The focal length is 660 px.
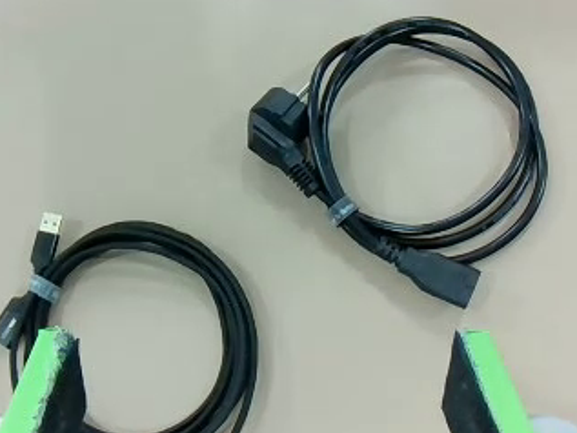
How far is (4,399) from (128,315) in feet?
0.330

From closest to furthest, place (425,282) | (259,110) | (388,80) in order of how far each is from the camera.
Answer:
(425,282), (259,110), (388,80)

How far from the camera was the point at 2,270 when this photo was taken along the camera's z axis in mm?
409

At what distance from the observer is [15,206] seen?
42.2cm

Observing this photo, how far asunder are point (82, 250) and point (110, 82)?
12.5 cm

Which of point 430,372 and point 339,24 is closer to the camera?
point 430,372

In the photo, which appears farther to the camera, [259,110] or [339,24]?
[339,24]

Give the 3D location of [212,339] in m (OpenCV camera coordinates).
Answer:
(-0.045, 0.073, 0.384)

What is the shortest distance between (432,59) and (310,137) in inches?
4.28

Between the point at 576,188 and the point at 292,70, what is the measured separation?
0.659ft

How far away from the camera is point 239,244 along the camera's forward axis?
400mm

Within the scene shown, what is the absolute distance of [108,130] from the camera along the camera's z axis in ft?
1.415

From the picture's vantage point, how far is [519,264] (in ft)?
1.245

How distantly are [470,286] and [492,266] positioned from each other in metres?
0.035

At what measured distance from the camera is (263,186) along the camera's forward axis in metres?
0.409

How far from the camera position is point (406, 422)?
1.179 ft

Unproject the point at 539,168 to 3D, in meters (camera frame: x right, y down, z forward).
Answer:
(0.154, -0.028, 0.384)

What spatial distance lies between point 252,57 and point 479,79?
0.504ft

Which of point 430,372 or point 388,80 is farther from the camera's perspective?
point 388,80

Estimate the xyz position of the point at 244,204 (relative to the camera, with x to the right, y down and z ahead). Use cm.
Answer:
(-2.7, -0.7, 40.7)

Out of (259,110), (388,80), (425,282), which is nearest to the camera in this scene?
(425,282)

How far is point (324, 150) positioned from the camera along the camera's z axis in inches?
15.06

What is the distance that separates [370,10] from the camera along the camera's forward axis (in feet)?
1.441
